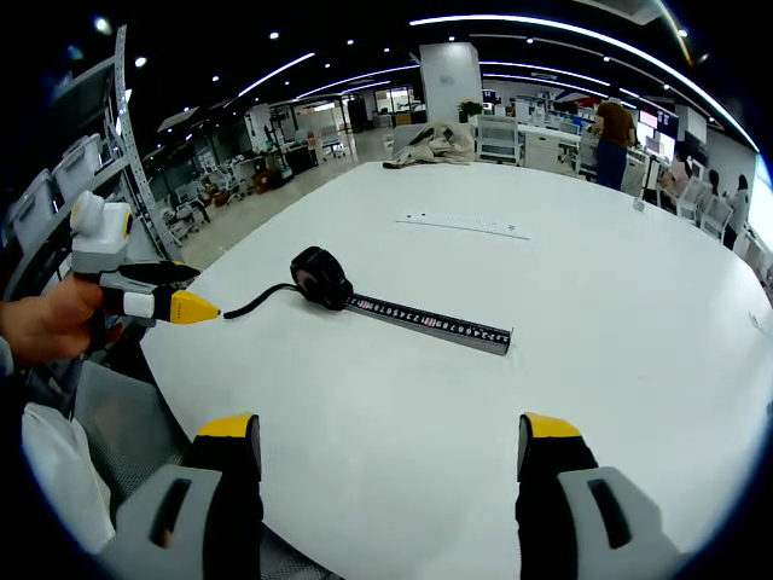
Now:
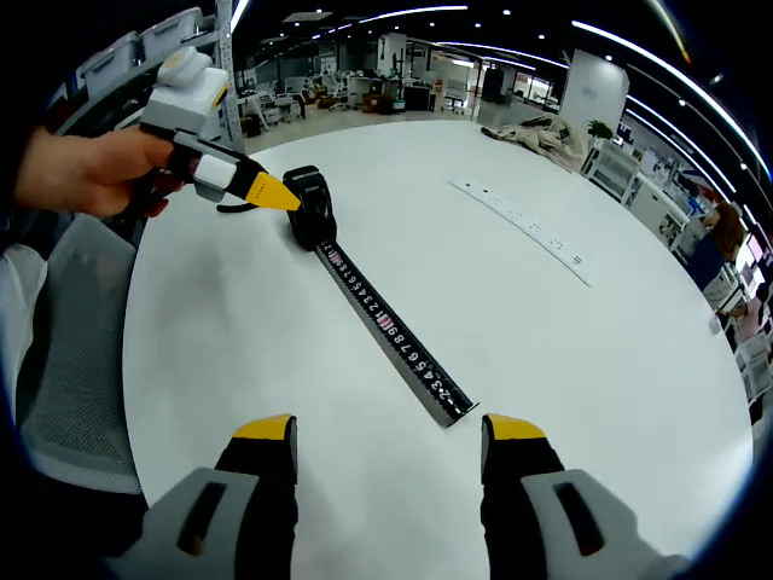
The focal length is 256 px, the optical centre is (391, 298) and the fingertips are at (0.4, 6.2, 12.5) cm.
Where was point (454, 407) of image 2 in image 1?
[503, 338]
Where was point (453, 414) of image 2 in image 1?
[504, 342]
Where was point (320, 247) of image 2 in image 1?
[348, 303]
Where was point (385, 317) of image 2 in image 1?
[428, 319]
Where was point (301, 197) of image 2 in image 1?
[322, 272]
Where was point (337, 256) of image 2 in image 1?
[366, 303]
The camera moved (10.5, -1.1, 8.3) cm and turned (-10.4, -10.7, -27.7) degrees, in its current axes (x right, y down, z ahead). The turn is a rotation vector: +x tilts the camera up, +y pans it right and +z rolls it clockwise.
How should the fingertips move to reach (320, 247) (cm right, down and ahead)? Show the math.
Match in image 1: (348, 303)
Lens distortion: small
Corrected for the turn = (348, 303) rotated by (10.4, 10.7, 27.7) degrees = (408, 249)
Parallax in x = 408 - 320 = 88 px
Pixels from centre = 408 - 391 = 17 px
Depth = (focal length * move right - pixels from centre * move ahead) / parallax = (256 * 10.5 - 17 * 8.3) / 88 = (2688 - 141.1) / 88 = 2546.9 / 88 = 28.9 cm
Right of the camera ≈ -8.3 cm
Down from the camera ≈ -6.0 cm
Offset = (right, down, depth) - fingertips = (-8.3, -6.0, 28.9) - (0.4, 6.2, 12.5) = (-8.7, -12.2, 16.4) cm
Between the fingers? no
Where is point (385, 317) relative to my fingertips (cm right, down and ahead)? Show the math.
Match in image 1: (428, 319)
Lens distortion: small
Corrected for the turn = (428, 319) rotated by (10.4, 10.7, 27.7) degrees = (473, 301)
Parallax in x = 473 - 385 = 88 px
Pixels from centre = 473 - 391 = 82 px
Depth = (focal length * move right - pixels from centre * move ahead) / parallax = (256 * 10.5 - 82 * 8.3) / 88 = (2688 - 680.6) / 88 = 2007.4 / 88 = 22.8 cm
Right of the camera = (x - centre x) * depth / focal length = (385 - 391) * 22.8 / 256 = -0.5 cm
Down from the camera = (y - centre y) * depth / focal length = (317 - 298) * 22.8 / 256 = 1.7 cm
Offset = (right, down, depth) - fingertips = (-0.5, 1.7, 22.8) - (0.4, 6.2, 12.5) = (-0.9, -4.5, 10.3) cm
Between the fingers? no
